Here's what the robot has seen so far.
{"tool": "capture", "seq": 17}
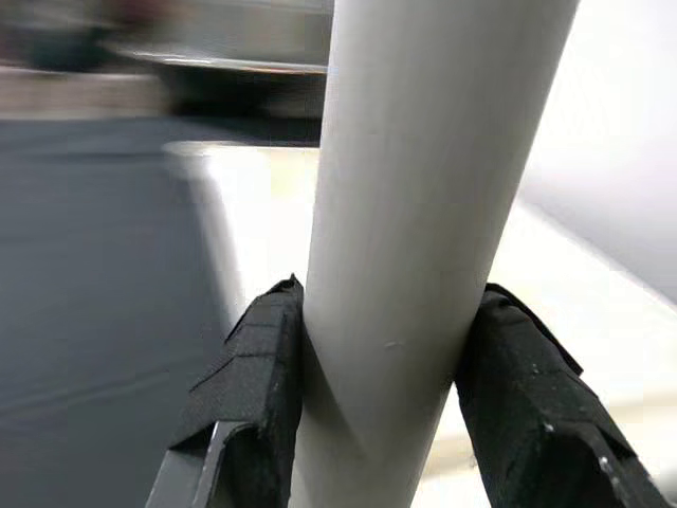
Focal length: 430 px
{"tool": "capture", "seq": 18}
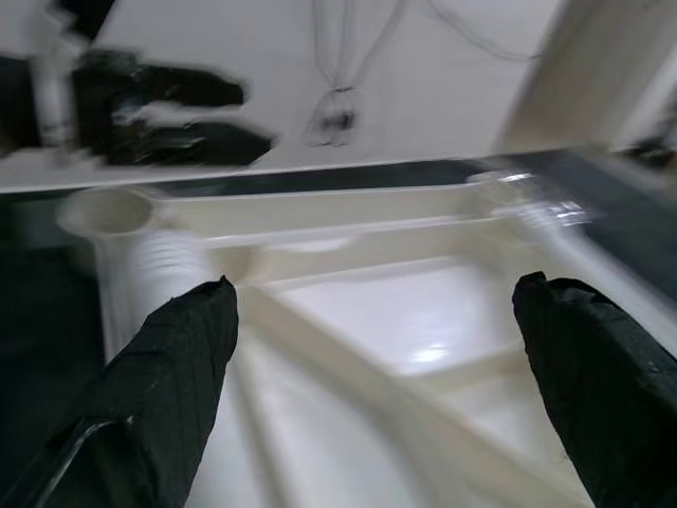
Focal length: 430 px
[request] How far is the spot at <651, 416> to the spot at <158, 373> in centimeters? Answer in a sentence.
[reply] The real-world distance between the spot at <651, 416> and the spot at <158, 373> is approximately 7.3cm.
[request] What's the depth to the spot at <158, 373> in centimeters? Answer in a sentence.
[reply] Judging by eye, the spot at <158, 373> is 6.5cm from the camera.
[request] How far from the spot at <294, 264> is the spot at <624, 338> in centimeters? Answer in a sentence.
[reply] Measured in 3D, the distance from the spot at <624, 338> to the spot at <294, 264> is 24.7cm.
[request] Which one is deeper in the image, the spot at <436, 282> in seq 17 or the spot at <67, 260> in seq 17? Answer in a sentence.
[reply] When the spot at <67, 260> in seq 17 and the spot at <436, 282> in seq 17 are compared by camera distance, the farther is the spot at <67, 260> in seq 17.
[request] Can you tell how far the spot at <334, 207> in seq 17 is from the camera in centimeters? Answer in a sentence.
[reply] The spot at <334, 207> in seq 17 has a depth from the camera of 7.0cm.
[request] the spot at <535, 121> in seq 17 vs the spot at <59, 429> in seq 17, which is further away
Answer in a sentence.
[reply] Comparing the spot at <59, 429> in seq 17 and the spot at <535, 121> in seq 17, the more distant object is the spot at <59, 429> in seq 17.
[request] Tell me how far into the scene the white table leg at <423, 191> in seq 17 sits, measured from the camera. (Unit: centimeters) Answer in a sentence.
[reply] Seen from the camera, the white table leg at <423, 191> in seq 17 lies at a depth of 6.3cm.
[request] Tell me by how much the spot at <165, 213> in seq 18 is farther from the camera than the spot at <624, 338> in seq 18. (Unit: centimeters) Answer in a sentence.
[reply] The front-to-back separation from the spot at <624, 338> in seq 18 back to the spot at <165, 213> in seq 18 is 23.3cm.
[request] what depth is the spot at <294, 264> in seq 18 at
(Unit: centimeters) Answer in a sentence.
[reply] The distance between the camera and the spot at <294, 264> in seq 18 comes out to 30.5cm.
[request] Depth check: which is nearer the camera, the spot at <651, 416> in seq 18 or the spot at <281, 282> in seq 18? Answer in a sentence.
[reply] Weighing the spot at <651, 416> in seq 18 against the spot at <281, 282> in seq 18 for camera distance, the nearer is the spot at <651, 416> in seq 18.
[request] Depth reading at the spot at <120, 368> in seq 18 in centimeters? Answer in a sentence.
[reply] From where the picture was taken, the spot at <120, 368> in seq 18 is about 6.6cm away.
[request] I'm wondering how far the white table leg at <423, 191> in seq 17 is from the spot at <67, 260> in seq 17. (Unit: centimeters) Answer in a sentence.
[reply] The spot at <67, 260> in seq 17 and the white table leg at <423, 191> in seq 17 are 40.4cm apart.
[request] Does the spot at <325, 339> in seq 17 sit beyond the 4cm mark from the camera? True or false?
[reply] True
